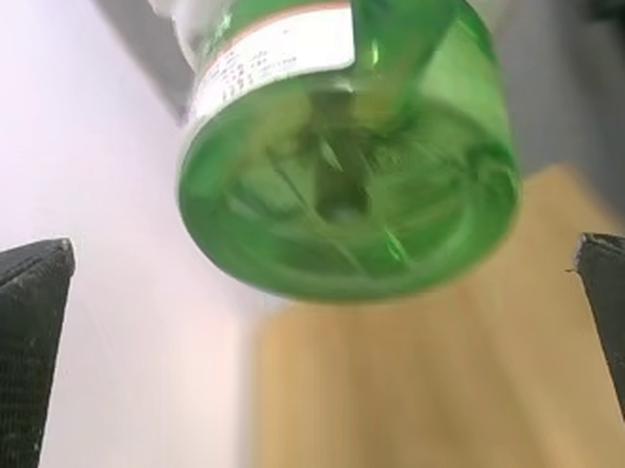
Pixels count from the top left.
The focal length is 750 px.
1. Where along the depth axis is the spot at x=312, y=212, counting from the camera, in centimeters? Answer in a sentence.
The z-distance from the camera to the spot at x=312, y=212 is 10.6 cm.
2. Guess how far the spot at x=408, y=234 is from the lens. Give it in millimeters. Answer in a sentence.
The spot at x=408, y=234 sits 109 mm from the camera.
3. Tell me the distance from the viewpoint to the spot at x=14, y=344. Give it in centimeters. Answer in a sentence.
The spot at x=14, y=344 has a depth from the camera of 7.7 cm.
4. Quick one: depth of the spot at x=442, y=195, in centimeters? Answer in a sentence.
The spot at x=442, y=195 sits 10.5 cm from the camera.
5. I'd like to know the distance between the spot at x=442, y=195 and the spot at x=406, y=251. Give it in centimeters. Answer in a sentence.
Measured in 3D, the distance from the spot at x=442, y=195 to the spot at x=406, y=251 is 1.1 cm.
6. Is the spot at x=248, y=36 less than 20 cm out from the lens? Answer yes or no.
Yes.
